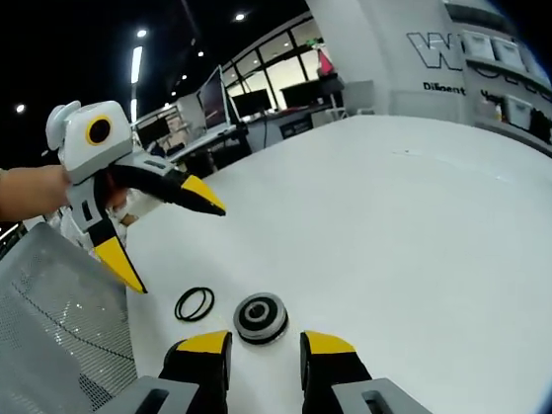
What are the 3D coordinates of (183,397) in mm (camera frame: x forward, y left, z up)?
(40, 29, -59)

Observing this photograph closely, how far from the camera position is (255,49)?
3274mm

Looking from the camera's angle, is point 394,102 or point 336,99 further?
point 336,99

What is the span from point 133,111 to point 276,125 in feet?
11.702

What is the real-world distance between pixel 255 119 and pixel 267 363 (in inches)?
104.80

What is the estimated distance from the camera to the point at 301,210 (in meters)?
0.296

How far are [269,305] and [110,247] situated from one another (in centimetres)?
13.5

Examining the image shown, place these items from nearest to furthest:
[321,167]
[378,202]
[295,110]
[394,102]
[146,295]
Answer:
[146,295] < [378,202] < [321,167] < [394,102] < [295,110]

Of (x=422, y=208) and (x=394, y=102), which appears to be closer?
(x=422, y=208)

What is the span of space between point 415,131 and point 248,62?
4.221m

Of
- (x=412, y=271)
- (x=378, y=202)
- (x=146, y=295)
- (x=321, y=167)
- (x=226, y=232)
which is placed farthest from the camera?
(x=321, y=167)

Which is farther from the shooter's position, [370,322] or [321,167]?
[321,167]

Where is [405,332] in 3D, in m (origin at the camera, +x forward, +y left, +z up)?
(0.110, -0.096, -0.087)

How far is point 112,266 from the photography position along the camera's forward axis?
0.385 feet

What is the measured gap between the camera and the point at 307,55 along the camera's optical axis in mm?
2719

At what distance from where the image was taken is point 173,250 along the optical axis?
0.980 ft

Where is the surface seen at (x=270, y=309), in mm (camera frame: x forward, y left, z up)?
(144, 4, -77)

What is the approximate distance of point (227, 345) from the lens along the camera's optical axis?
83mm

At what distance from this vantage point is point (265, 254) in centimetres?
23.4

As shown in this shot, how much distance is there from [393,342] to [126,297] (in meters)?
0.321

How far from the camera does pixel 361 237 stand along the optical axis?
214 millimetres

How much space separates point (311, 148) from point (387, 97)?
1.915m

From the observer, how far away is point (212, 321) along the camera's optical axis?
0.166 metres
